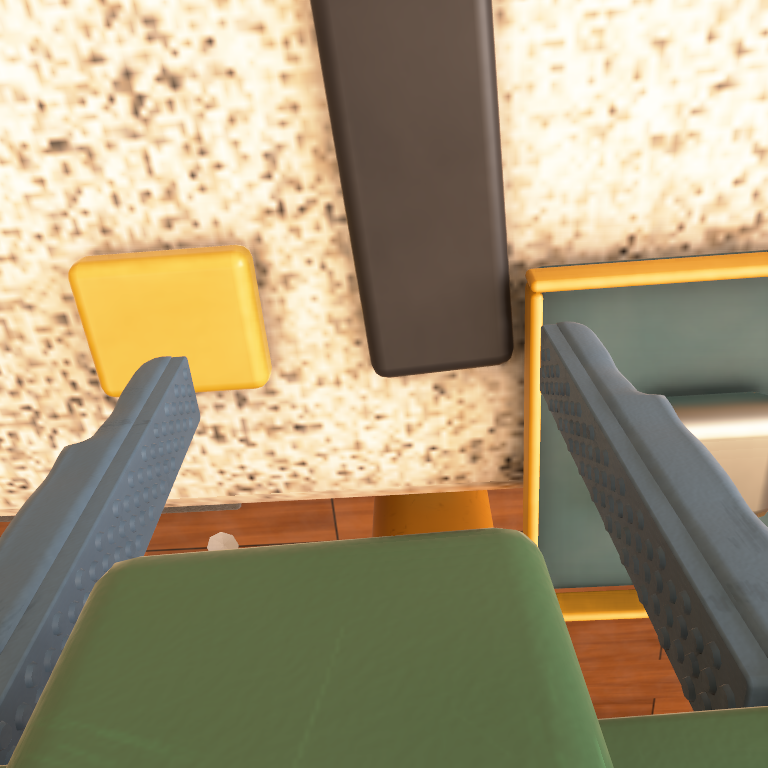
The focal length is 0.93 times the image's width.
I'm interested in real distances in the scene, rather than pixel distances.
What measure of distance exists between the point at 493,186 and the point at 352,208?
0.043 metres

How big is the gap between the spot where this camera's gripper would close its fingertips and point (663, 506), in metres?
0.082

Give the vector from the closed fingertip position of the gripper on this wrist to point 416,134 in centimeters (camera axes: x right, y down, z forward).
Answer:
(1.4, -7.0, 4.2)

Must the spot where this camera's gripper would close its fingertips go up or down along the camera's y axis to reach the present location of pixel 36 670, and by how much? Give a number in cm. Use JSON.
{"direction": "down", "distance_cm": 3.8}

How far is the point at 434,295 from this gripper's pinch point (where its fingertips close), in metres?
0.073

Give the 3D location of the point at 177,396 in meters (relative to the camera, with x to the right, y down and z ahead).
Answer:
(-0.044, 0.003, 0.155)

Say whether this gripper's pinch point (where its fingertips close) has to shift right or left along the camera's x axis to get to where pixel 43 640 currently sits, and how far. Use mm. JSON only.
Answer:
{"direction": "left", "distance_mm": 39}

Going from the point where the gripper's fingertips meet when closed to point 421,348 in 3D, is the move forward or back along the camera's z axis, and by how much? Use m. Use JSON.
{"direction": "forward", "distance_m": 0.075}

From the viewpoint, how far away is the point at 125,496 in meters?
0.122

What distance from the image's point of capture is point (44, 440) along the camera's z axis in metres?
0.279

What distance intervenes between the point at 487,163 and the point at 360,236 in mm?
44

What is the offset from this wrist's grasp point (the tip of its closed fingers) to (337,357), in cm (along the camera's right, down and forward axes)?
(-1.3, -0.7, 9.0)

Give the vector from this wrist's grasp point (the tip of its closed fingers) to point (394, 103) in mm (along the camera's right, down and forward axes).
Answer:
(7, -78, 38)

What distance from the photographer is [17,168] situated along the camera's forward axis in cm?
23.0

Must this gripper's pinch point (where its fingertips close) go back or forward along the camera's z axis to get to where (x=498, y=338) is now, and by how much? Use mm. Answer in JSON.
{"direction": "forward", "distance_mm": 72}

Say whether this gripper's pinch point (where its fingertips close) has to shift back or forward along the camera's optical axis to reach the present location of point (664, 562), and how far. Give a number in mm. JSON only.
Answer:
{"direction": "back", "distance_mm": 72}

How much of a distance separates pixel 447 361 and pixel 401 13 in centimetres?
10.7

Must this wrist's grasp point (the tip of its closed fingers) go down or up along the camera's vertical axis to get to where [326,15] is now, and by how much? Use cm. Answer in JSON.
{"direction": "up", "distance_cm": 9.8}

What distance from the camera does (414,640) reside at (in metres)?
0.041

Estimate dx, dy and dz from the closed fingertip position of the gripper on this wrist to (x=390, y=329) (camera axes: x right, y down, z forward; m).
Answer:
(0.006, -0.015, 0.072)
